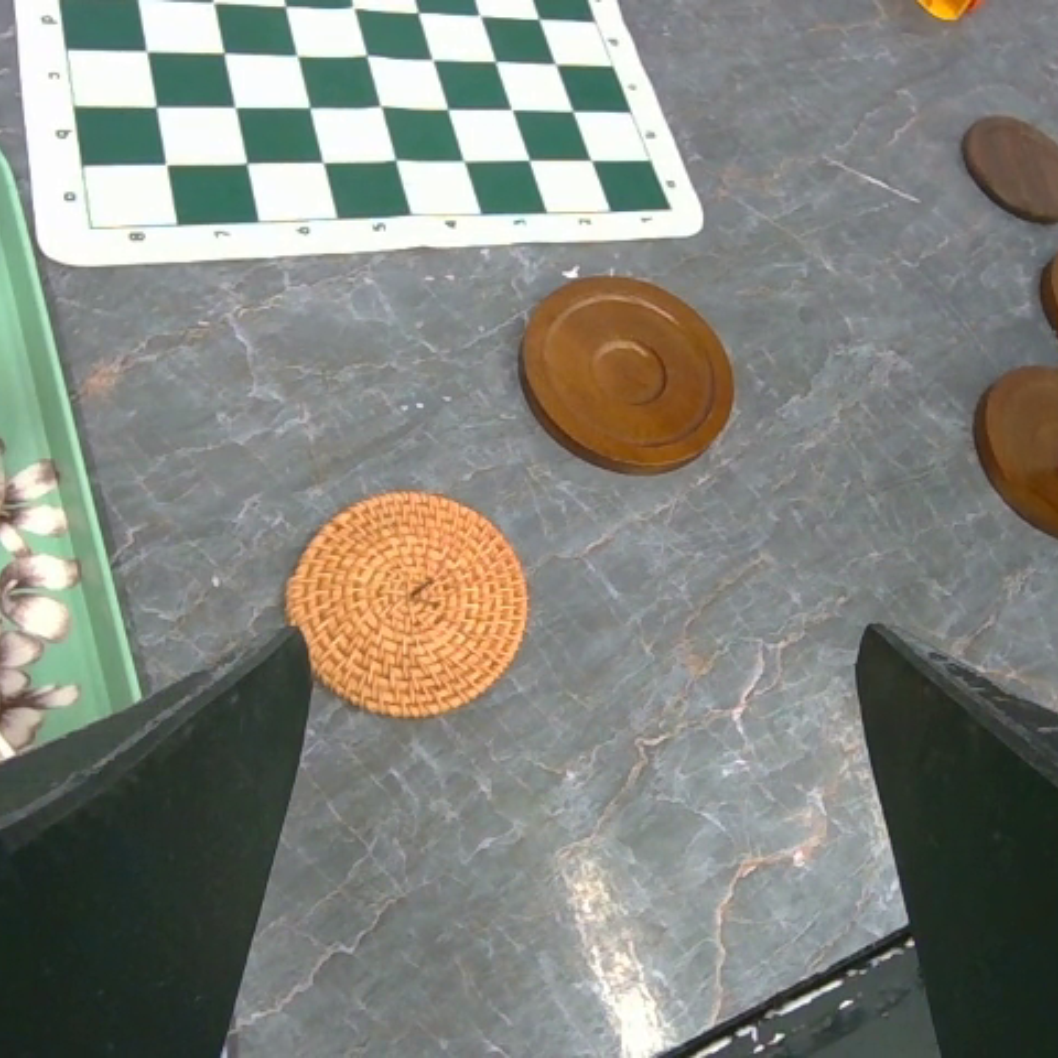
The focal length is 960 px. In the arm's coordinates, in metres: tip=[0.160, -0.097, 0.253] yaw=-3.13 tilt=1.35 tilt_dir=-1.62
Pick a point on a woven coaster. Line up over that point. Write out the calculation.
Woven coaster: pixel (406, 589)
Where the gripper would land: (409, 859)
Gap right in the image ≈ -0.010 m
Gap up in the image ≈ 0.106 m
Image right, in the arm's axes = (cos(yaw), sin(yaw)) = (cos(-3.13), sin(-3.13)) = (-1.000, -0.012)
Image up, in the arm's axes = (-sin(yaw), cos(yaw)) = (0.012, -1.000)
Move = gap right × image right + gap up × image up = -0.010 × (-1.000, -0.012) + 0.106 × (0.012, -1.000) = (0.011, -0.106) m
Target = tip + move = (0.160, -0.097) + (0.011, -0.106) = (0.171, -0.203) m
Length of the move = √(0.011² + (-0.106)²) = 0.107 m
Lined up before moving (within 0.02 m)? 0.107 ≥ 0.02, so no
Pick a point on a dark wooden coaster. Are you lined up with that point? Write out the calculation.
Dark wooden coaster: pixel (629, 375)
Where the gripper would land: (409, 859)
Gap right in the image ≈ 0.089 m
Gap up in the image ≈ 0.232 m
Image right, in the arm's axes = (cos(yaw), sin(yaw)) = (cos(-3.13), sin(-3.13)) = (-1.000, -0.012)
Image up, in the arm's axes = (-sin(yaw), cos(yaw)) = (0.012, -1.000)
Move = gap right × image right + gap up × image up = 0.089 × (-1.000, -0.012) + 0.232 × (0.012, -1.000) = (-0.086, -0.233) m
Target = tip + move = (0.160, -0.097) + (-0.086, -0.233) = (0.074, -0.330) m
Length of the move = √((-0.086)² + (-0.233)²) = 0.248 m
Lined up (within 0.02 m)? 0.248 ≥ 0.02, so no
